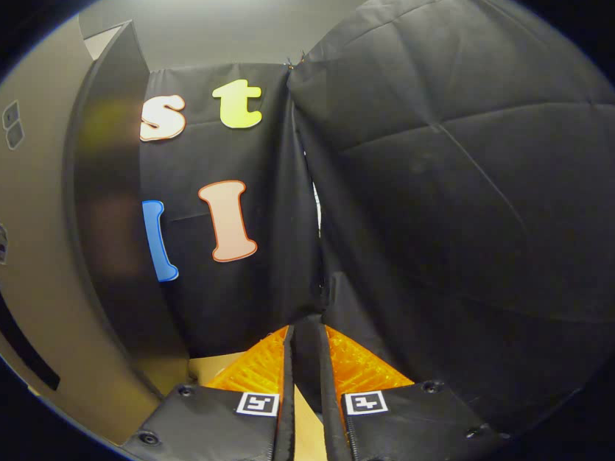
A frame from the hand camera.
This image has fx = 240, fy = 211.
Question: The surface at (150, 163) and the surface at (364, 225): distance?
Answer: 74.4 cm

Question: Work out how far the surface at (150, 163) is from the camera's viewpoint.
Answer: 66.1 cm

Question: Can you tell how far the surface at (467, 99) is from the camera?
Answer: 27.5 cm

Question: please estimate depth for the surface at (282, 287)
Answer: 90.8 cm

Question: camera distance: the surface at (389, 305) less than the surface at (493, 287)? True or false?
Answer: False

